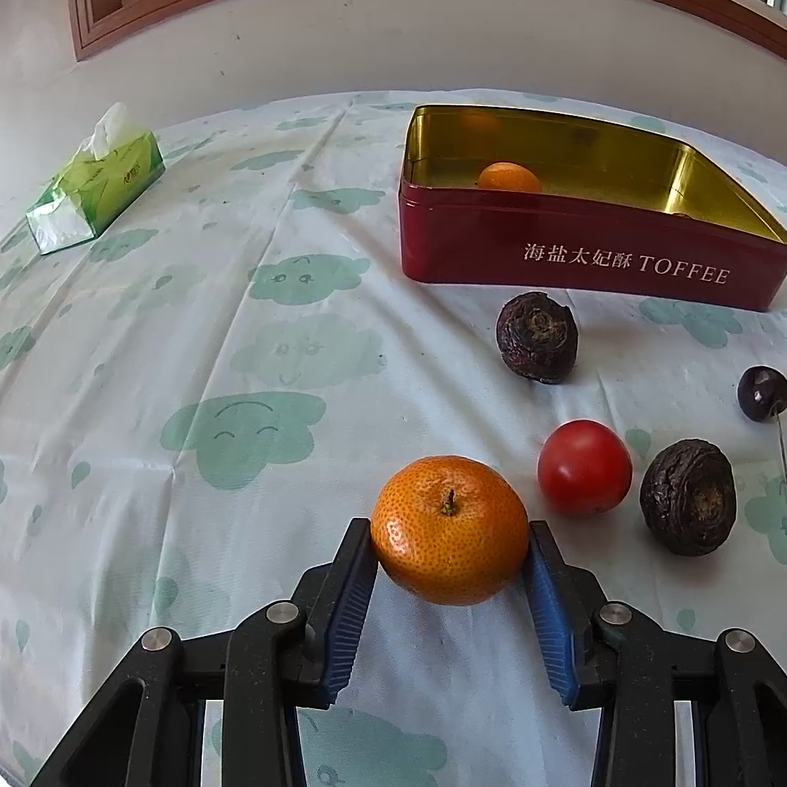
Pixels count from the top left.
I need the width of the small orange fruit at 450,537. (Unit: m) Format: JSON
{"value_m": 0.040}

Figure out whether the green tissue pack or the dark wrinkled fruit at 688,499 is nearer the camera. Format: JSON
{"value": "dark wrinkled fruit"}

